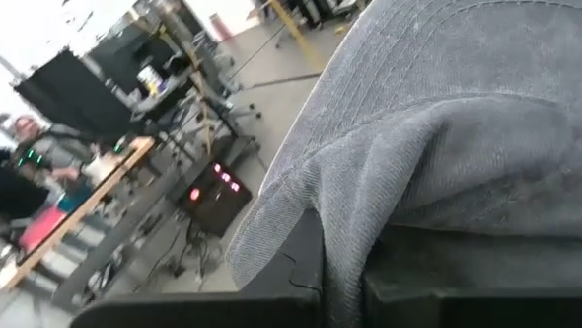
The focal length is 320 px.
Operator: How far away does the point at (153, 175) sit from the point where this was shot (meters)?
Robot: ~2.52 m
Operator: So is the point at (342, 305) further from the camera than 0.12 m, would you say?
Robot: No
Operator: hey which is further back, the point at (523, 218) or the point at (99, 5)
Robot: The point at (99, 5)
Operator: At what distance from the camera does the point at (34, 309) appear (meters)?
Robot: ~3.23 m
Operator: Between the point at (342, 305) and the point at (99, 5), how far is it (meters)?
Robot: ~5.55 m
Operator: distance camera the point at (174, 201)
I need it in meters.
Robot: ~2.33 m
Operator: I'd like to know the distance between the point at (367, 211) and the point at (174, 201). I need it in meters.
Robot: ~2.43 m
